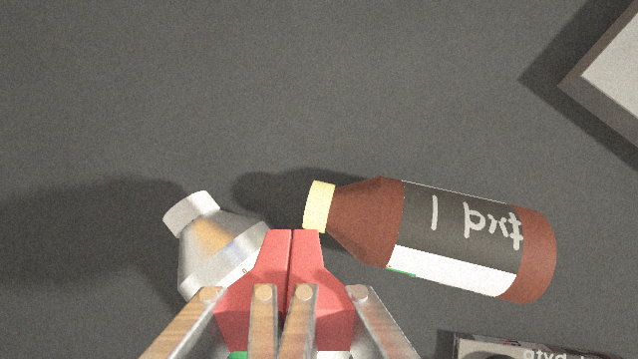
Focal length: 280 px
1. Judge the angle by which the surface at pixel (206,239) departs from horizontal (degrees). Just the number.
41
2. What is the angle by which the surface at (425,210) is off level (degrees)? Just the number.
29
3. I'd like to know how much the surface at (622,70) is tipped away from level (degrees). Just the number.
0
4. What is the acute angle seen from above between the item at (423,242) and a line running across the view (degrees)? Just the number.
13
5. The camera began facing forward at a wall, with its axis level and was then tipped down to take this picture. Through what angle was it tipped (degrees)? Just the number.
84
